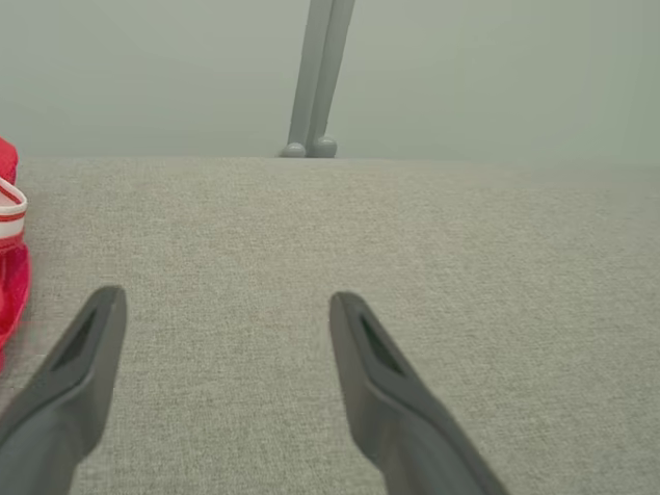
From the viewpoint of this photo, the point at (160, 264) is 28.1 cm away.
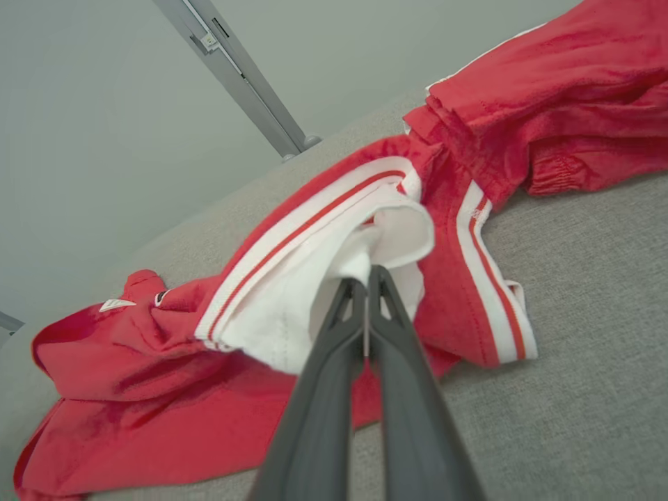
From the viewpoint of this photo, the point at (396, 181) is 16.2 cm away.
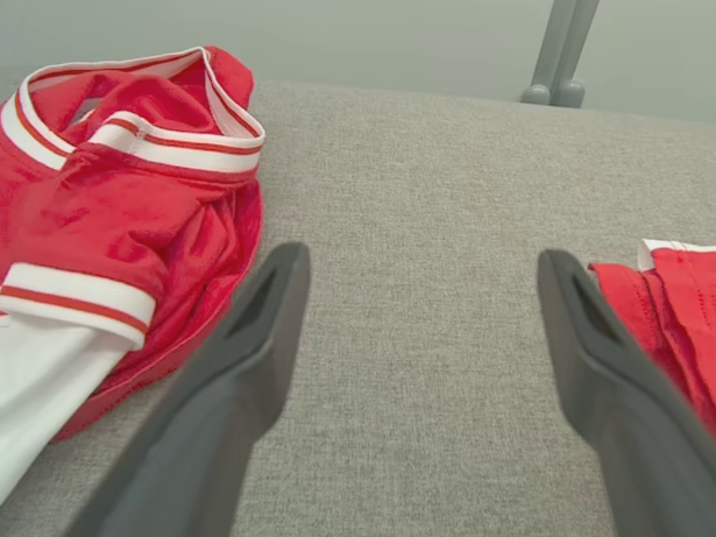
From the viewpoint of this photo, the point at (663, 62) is 72.0 cm away.
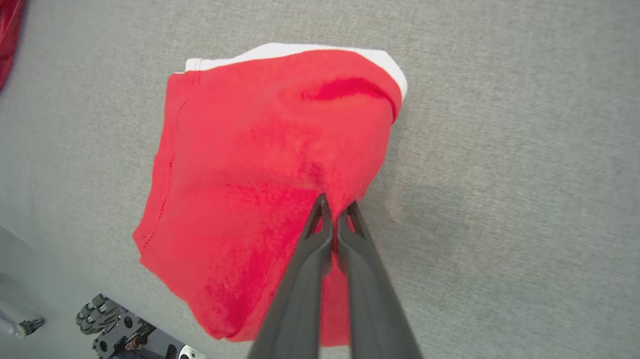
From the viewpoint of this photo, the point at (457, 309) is 16.0 cm away.
